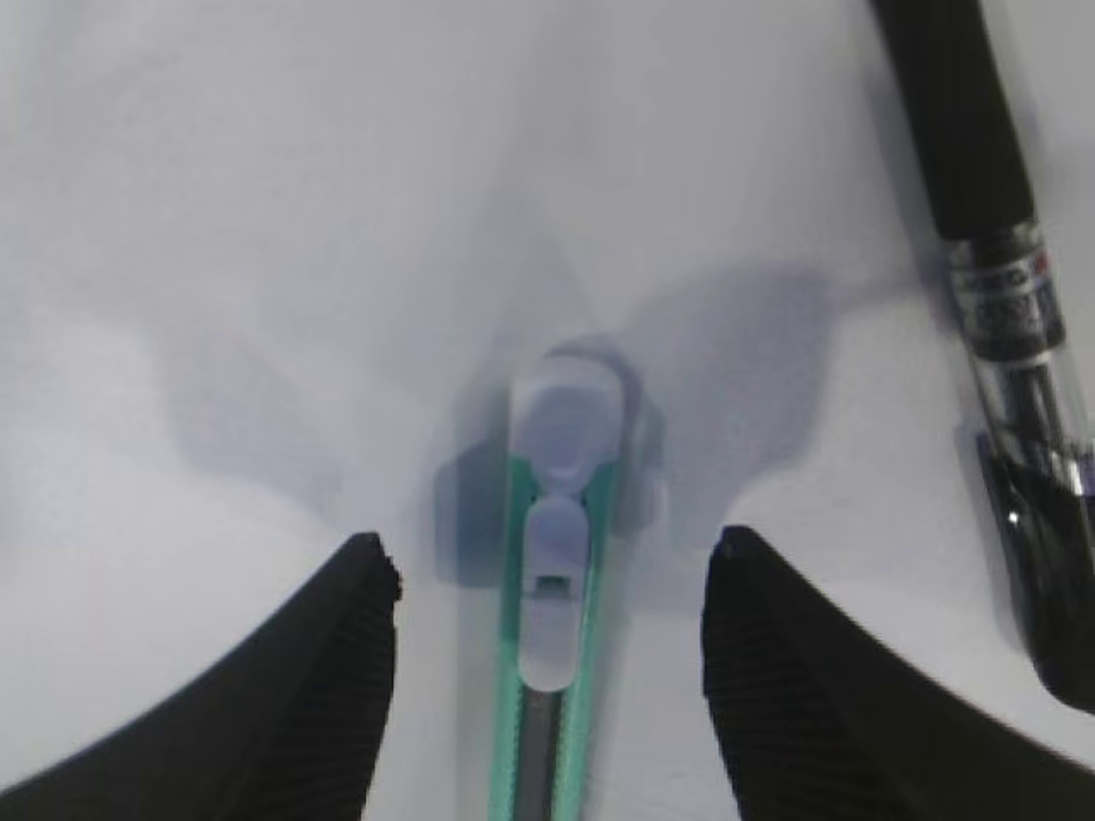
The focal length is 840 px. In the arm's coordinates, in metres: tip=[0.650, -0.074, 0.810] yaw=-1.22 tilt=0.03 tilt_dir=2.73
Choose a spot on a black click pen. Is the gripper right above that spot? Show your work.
Black click pen: pixel (1035, 448)
Spot straight below the gripper: (542, 555)
Error right in the image ≈ 0.069 m
Error up in the image ≈ 0.016 m
Image right, in the arm's axes = (cos(yaw), sin(yaw)) = (cos(-1.22), sin(-1.22)) = (0.344, -0.939)
Image up, in the arm's axes = (-sin(yaw), cos(yaw)) = (0.939, 0.344)
Move = error right × image right + error up × image up = 0.069 × (0.344, -0.939) + 0.016 × (0.939, 0.344) = (0.039, -0.059) m
Goal = tip + move = (0.650, -0.074) + (0.039, -0.059) = (0.689, -0.133) m
Length of the move = √(0.039² + (-0.059)²) = 0.071 m
Lined up (within 0.02 m)? 0.071 ≥ 0.02, so no
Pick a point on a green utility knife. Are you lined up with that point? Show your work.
Green utility knife: pixel (568, 401)
Spot straight below the gripper: (542, 555)
Error right in the image ≈ 0.003 m
Error up in the image ≈ 0.022 m
Image right, in the arm's axes = (cos(yaw), sin(yaw)) = (cos(-1.22), sin(-1.22)) = (0.344, -0.939)
Image up, in the arm's axes = (-sin(yaw), cos(yaw)) = (0.939, 0.344)
Move = error right × image right + error up × image up = 0.003 × (0.344, -0.939) + 0.022 × (0.939, 0.344) = (0.022, 0.005) m
Goal = tip + move = (0.650, -0.074) + (0.022, 0.005) = (0.672, -0.069) m
Length of the move = √(0.022² + 0.005²) = 0.023 m
Lined up (within 0.02 m)? 0.023 ≥ 0.02, so no
